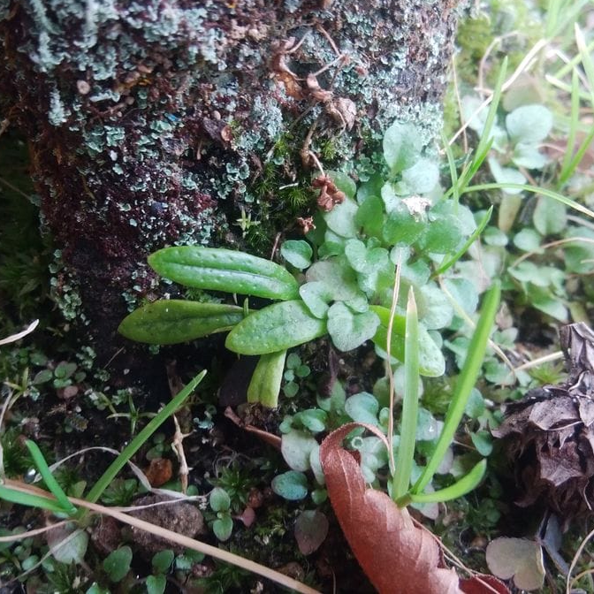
[request] Say the depth of the grass blade at pixel (462,385). Tell me briefly.
[reply] 4.9 inches.
